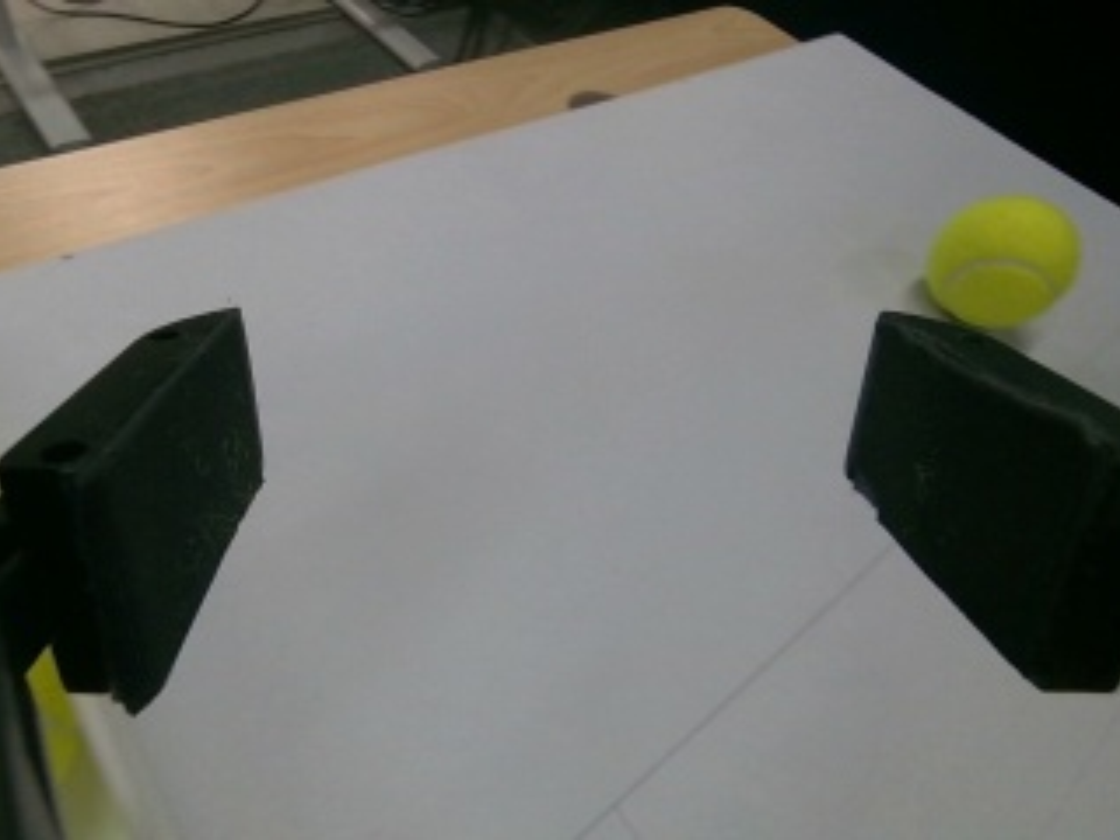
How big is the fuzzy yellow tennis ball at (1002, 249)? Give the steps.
Actual size ≈ 6.4 cm
Endpoints: (1002, 197), (1002, 327)
Size in pixels = 327 − 197 = 130 px
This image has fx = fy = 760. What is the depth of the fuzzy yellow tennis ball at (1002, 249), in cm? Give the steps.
Depth = focal length × actual size ÷ size in pixels = 760 × 6.4 ÷ 130 = 37.4 cm
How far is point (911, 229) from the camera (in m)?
0.457
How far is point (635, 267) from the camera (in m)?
0.386
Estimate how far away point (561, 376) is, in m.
0.331
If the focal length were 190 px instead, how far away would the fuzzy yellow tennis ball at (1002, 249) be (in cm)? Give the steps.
Depth = focal length × actual size ÷ size in pixels = 190 × 6.4 ÷ 130 = 9.4 cm
